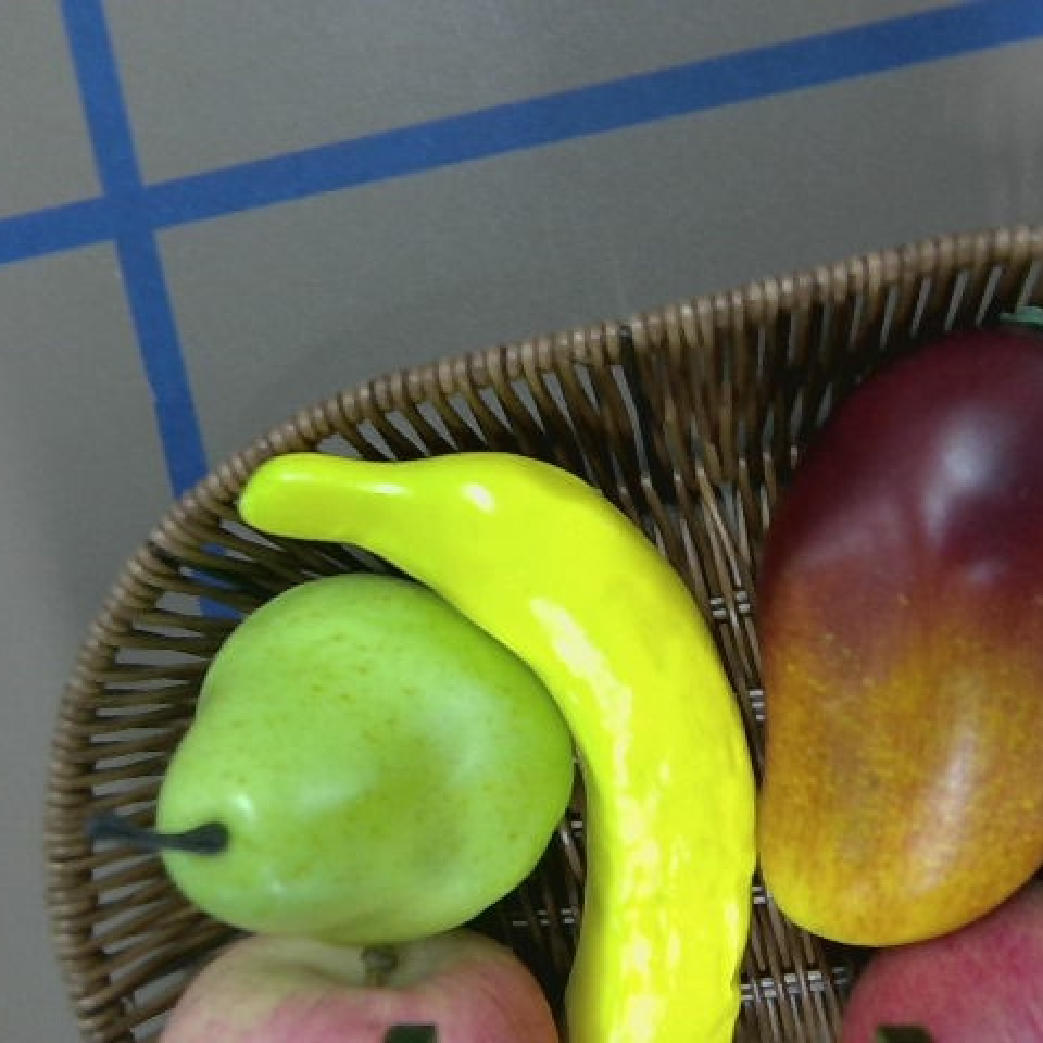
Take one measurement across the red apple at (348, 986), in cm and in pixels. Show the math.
Physical span ≈ 7.0 cm
Opposite edges: (187, 986), (537, 986)
Apparent span = 537 − 187 = 350 px
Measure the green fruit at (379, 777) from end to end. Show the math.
Physical span ≈ 7.0 cm
Opposite edges: (197, 702), (545, 845)
Apparent span = √((545 − 197)² + (845 − 702)²) = 376 px
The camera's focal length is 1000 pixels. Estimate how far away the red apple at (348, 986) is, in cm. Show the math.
Distance from the camera = focal length × physical span / apparent span = 1000 × 7.0 / 350 = 20.0 cm
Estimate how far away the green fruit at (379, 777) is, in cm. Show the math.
Distance from the camera = focal length × physical span / apparent span = 1000 × 7.0 / 376 = 18.6 cm
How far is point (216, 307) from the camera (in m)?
0.235
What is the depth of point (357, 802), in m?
0.167
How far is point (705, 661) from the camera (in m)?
0.191
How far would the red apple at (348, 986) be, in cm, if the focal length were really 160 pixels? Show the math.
Distance from the camera = focal length × physical span / apparent span = 160 × 7.0 / 350 = 3.2 cm
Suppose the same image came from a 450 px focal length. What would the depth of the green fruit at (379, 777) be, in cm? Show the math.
Distance from the camera = focal length × physical span / apparent span = 450 × 7.0 / 376 = 8.4 cm
